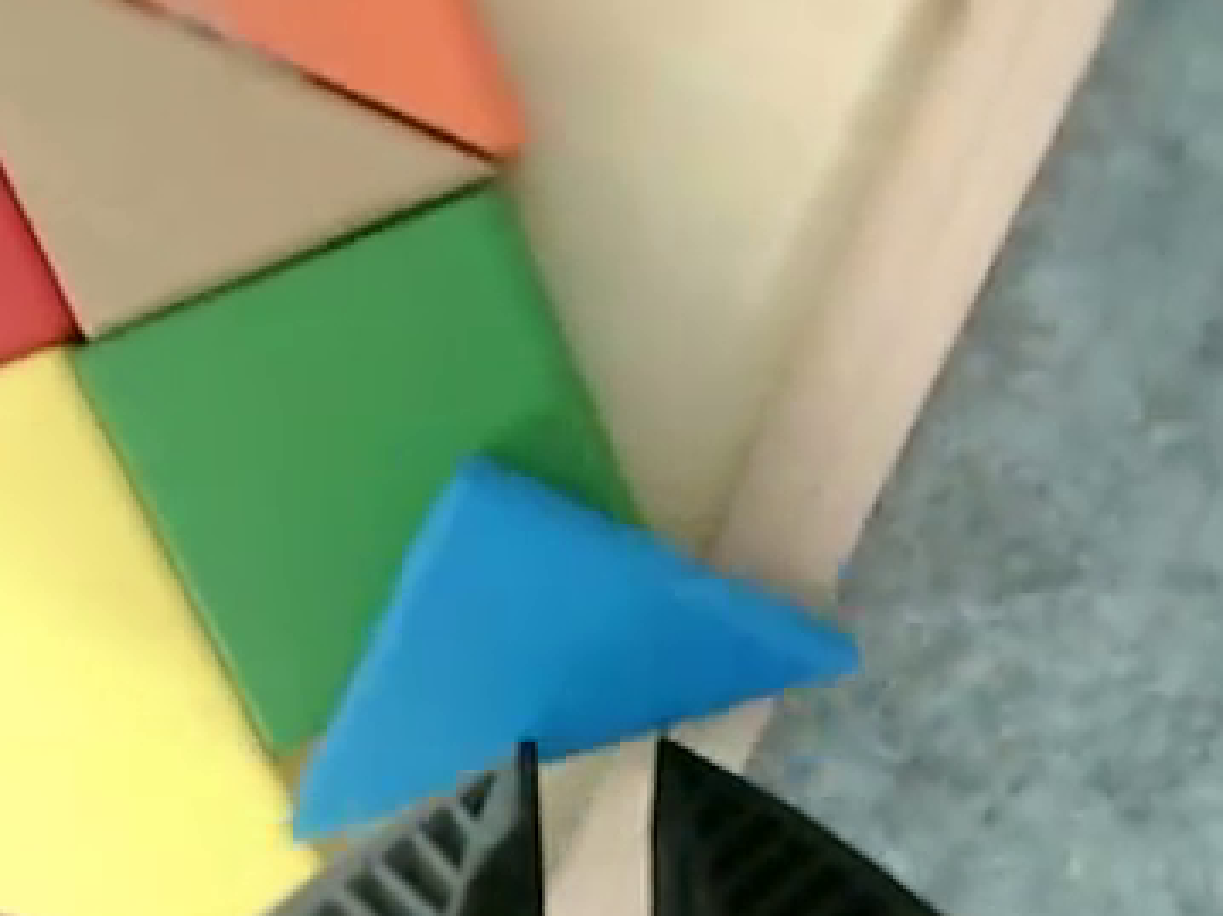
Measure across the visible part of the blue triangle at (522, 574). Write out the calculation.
Real span ≈ 2.5 cm
Edges: (486, 457), (577, 750)
Span in pixels = √((577 - 486)² + (750 - 457)²) = 307 px
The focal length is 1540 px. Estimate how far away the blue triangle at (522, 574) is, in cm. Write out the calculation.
Depth = focal length × real span / span in pixels = 1540 × 2.5 / 307 = 12.5 cm
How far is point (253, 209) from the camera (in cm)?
11.5
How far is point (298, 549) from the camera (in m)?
0.122
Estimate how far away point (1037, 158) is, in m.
0.114
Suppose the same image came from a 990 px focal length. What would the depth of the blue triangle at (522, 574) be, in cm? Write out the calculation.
Depth = focal length × real span / span in pixels = 990 × 2.5 / 307 = 8.1 cm
